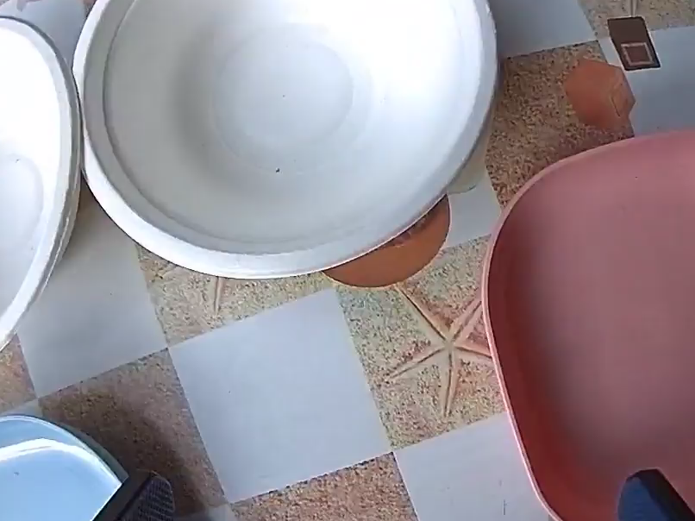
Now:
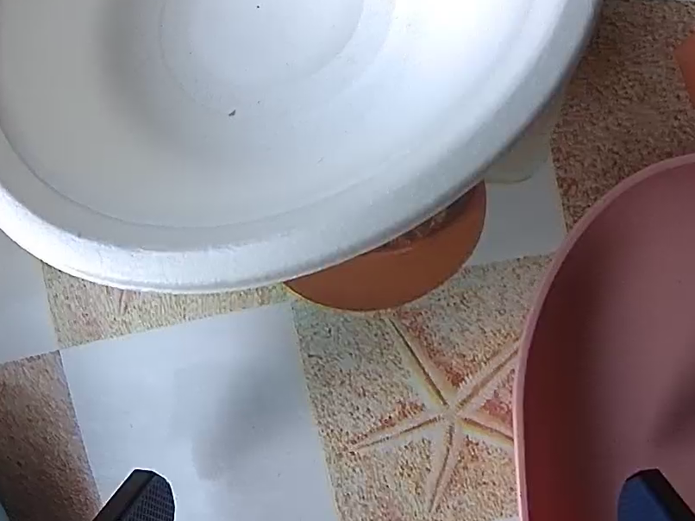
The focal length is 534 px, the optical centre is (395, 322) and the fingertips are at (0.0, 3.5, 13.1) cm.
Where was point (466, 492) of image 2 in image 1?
[467, 398]
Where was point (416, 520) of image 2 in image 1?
[436, 424]
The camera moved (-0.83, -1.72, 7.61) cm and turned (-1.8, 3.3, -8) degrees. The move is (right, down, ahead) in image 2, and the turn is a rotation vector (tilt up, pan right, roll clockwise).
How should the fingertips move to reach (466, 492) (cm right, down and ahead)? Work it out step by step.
In image 1: (467, 398)
Lens distortion: small
With the camera's turn undone = (467, 398) rotated by (1.8, -3.3, 8) degrees = (426, 388)
Disparity in y = 388 - 492 = -104 px
Pixels from centre = 388 - 322 = 66 px
Depth = (focal length * move down - pixels from centre * move ahead) / disparity = (534 * (-1.72) - 66 * 7.61) / (-104) = (-918.48 - 502.26) / (-104) = -1420.74 / (-104) = 13.7 cm
Right of the camera: about 1.9 cm
Down from the camera: about 4.5 cm
Offset = (right, down, depth) - fingertips = (1.9, 4.5, 13.7) - (0.0, 3.5, 13.1) = (1.9, 1.0, 0.6) cm
Between the fingers? maybe
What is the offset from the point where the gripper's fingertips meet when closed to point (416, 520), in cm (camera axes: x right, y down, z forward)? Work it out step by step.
In image 1: (436, 424)
Lens distortion: too large to triangulate
Depth by eye: about 13.6 cm
Right of the camera: about 0.5 cm
Down from the camera: about 5.3 cm
Offset = (right, down, depth) - fingertips = (0.5, 5.3, 13.6) - (0.0, 3.5, 13.1) = (0.5, 1.8, 0.5) cm
Between the fingers? no
